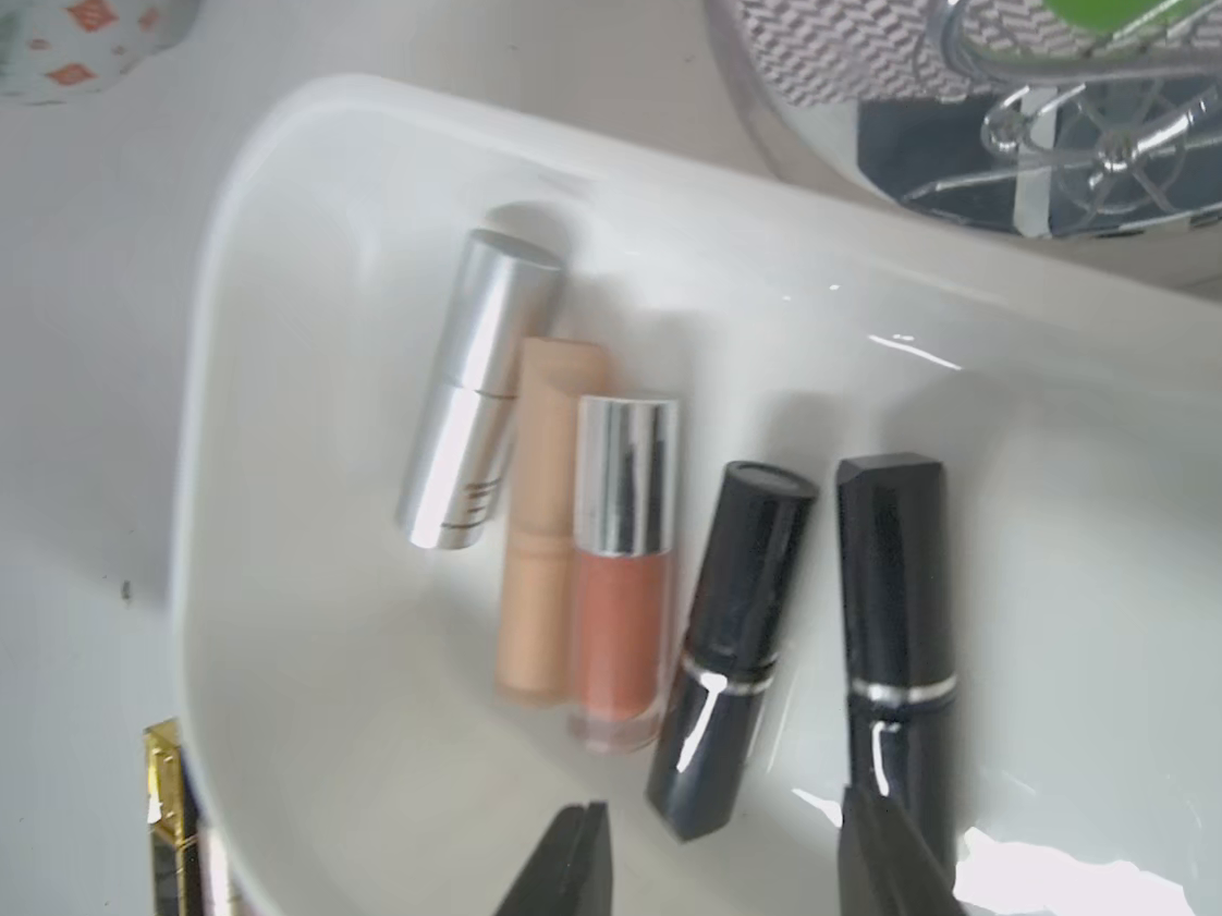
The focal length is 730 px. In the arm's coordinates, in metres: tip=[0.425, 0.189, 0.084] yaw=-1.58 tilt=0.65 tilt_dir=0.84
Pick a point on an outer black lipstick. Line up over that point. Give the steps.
Outer black lipstick: pixel (891, 587)
Going straight down, the gripper lands at: (832, 695)
Gap right in the image ≈ 0.011 m
Gap up in the image ≈ 0.021 m
Image right, in the arm's axes = (cos(yaw), sin(yaw)) = (cos(-1.58), sin(-1.58)) = (-0.009, -1.000)
Image up, in the arm's axes = (-sin(yaw), cos(yaw)) = (1.000, -0.009)
Move = gap right × image right + gap up × image up = 0.011 × (-0.009, -1.000) + 0.021 × (1.000, -0.009) = (0.021, -0.011) m
New position = tip + move = (0.425, 0.189) + (0.021, -0.011) = (0.446, 0.178) m
Length of the move = √(0.021² + (-0.011)²) = 0.024 m
Lined up before moving (within 0.02 m)? 0.024 ≥ 0.02, so no
